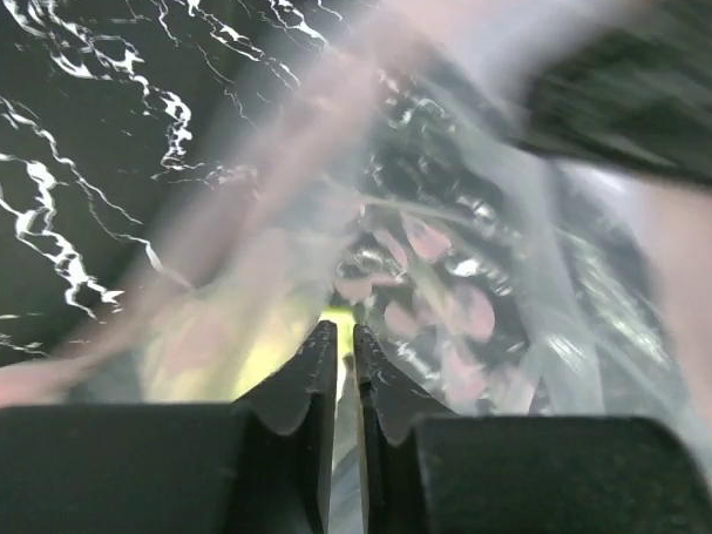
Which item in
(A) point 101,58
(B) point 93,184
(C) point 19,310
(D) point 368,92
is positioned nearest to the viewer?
(C) point 19,310

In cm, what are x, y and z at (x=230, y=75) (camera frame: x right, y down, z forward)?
(-10.4, -15.8, 37.7)

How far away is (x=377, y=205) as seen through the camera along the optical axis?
390 millimetres

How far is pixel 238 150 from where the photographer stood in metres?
0.361

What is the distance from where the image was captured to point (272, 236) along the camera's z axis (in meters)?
0.349

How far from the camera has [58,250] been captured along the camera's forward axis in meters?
0.293

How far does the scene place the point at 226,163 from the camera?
0.354 metres

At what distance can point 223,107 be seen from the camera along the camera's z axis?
36.6 cm

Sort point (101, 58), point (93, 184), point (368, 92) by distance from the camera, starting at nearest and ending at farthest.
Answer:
point (93, 184) < point (101, 58) < point (368, 92)

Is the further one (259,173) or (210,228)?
(259,173)

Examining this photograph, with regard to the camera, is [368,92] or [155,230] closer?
[155,230]

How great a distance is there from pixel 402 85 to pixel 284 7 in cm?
12.9

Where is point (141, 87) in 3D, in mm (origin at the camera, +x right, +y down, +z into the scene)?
(-164, -137, 346)

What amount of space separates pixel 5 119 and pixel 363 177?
0.261 metres

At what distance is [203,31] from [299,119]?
0.351 ft

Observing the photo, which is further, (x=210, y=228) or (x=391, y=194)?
(x=391, y=194)

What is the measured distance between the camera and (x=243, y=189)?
1.158 feet

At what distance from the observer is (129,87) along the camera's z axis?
0.342 meters

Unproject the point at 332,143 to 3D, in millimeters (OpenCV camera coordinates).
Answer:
(-21, -107, 399)

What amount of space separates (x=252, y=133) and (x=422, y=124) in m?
0.163

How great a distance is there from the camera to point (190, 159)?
0.344 metres

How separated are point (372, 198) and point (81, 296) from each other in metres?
0.229

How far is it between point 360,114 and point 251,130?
0.346ft
